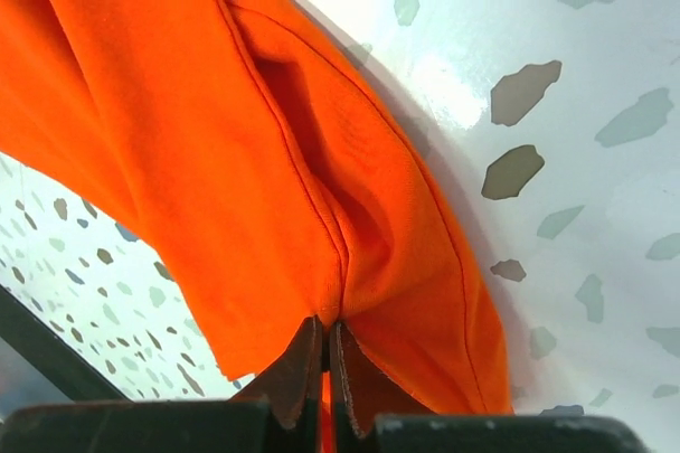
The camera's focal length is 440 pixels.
(1) Distance from the jaw tips to the orange cloth seen at (211, 122) along the approach axis? Reply in plain English.
Solution: Projected onto the approach axis, the distance from the fingertips to the orange cloth seen at (211, 122) comes to 2.2 inches.
(2) left or right of the jaws: the orange cloth seen at (211, 122)
Reply in plain English.
Solution: To center on the orange cloth seen at (211, 122), the arm must translate left.
